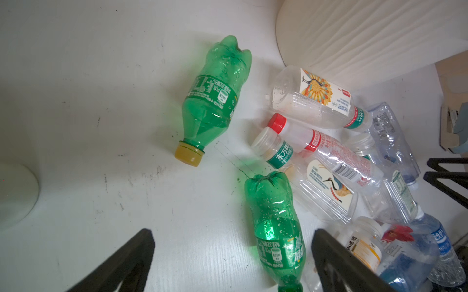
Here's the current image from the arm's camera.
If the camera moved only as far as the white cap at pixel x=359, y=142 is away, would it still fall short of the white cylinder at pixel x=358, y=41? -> No
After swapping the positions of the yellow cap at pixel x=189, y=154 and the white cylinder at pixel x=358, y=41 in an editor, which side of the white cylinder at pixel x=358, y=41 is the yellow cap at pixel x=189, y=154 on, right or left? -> Right
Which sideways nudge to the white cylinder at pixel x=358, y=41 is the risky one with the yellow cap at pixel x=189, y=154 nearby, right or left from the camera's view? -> Left
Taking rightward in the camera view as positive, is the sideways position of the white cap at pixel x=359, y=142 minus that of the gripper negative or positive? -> Positive
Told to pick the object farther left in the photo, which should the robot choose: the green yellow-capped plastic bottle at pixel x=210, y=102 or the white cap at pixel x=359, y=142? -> The green yellow-capped plastic bottle
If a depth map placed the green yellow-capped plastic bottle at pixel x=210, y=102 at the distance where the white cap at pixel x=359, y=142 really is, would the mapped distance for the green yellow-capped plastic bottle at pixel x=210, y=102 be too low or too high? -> Too high
